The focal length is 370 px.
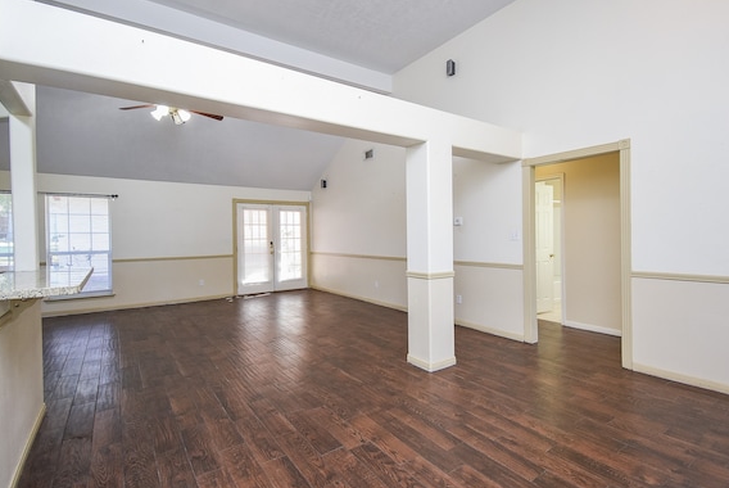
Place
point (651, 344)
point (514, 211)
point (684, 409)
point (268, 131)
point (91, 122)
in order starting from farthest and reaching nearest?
point (268, 131)
point (91, 122)
point (514, 211)
point (651, 344)
point (684, 409)

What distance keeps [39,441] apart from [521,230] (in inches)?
173

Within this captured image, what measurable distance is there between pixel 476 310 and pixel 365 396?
2311mm

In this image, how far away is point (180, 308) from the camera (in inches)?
258

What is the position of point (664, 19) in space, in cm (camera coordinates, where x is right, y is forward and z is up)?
(251, 296, 187)

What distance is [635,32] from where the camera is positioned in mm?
3136

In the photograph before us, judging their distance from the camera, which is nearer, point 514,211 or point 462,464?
point 462,464

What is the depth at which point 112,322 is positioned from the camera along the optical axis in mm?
5556

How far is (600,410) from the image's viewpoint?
2.54 metres

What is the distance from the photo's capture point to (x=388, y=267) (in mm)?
6323

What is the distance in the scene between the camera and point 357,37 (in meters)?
4.86

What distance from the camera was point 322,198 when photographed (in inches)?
323

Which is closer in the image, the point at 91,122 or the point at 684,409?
the point at 684,409

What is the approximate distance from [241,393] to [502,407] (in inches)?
79.5

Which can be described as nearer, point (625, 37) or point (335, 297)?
point (625, 37)

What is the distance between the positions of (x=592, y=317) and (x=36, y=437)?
5.39 metres

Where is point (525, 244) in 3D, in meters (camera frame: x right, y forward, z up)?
(1.82, 4.09, -0.01)

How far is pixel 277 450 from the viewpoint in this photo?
222cm

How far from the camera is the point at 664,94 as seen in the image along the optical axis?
299cm

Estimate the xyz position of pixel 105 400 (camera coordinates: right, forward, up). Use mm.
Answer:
(-2015, 2991, -1217)

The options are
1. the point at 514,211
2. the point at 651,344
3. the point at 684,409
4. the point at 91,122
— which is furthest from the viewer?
the point at 91,122

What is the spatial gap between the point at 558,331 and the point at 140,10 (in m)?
6.11

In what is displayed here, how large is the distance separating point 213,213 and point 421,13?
5.28 meters
